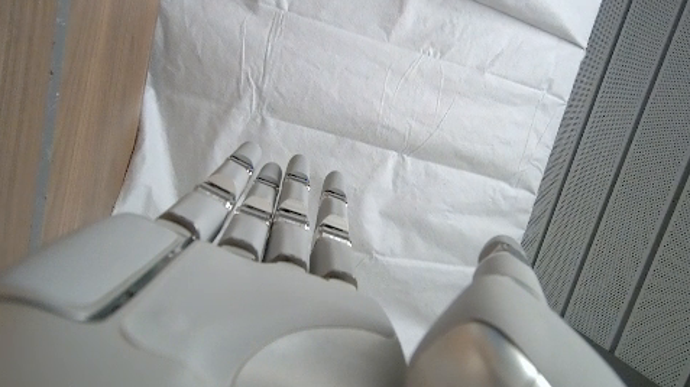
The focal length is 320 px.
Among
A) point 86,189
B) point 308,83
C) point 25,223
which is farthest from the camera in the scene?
point 308,83

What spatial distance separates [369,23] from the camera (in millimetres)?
599

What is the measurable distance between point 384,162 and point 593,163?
38.38 inches

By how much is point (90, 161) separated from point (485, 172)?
715 mm

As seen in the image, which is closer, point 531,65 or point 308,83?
point 308,83

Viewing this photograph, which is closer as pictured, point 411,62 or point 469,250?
point 411,62

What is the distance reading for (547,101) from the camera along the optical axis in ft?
2.33

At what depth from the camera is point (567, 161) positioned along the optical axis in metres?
1.25

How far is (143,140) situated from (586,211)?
54.19 inches

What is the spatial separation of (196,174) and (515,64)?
669mm

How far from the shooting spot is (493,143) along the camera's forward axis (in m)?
0.71

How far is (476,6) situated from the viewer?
62.9cm

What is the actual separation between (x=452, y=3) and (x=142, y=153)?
615 mm

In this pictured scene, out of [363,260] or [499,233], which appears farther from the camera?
[499,233]

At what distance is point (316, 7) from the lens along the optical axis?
0.57 meters

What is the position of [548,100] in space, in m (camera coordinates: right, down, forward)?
(0.454, -0.192, 0.709)

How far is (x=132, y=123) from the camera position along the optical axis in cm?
50.4

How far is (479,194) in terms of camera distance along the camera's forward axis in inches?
28.88

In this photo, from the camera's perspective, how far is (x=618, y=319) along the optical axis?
1052 millimetres

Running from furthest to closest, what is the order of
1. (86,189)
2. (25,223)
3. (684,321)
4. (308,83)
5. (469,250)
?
(684,321) → (469,250) → (308,83) → (86,189) → (25,223)

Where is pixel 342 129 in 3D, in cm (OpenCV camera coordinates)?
(-0.5, -11.5, 61.7)

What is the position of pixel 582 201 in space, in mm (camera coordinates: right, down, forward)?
(881, 27, 1185)

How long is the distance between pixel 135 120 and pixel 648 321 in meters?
1.45
